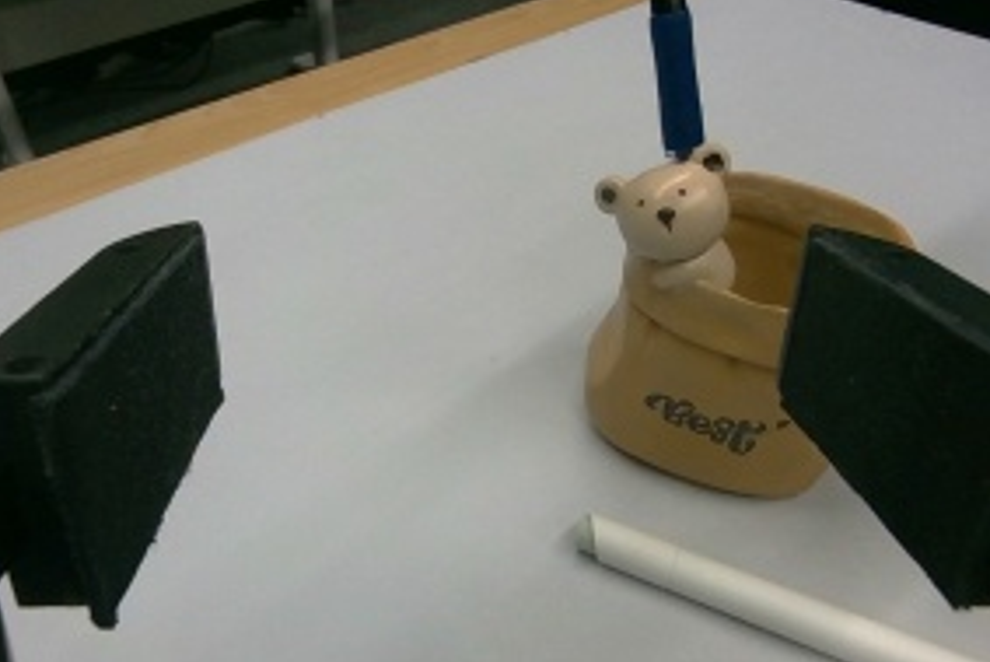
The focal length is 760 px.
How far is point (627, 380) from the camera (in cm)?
23.2
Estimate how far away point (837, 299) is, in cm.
9.5
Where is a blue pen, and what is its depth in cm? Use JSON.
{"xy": [673, 33], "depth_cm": 20.9}
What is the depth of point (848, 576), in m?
0.219
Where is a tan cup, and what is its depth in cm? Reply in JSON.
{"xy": [687, 345], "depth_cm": 21.0}
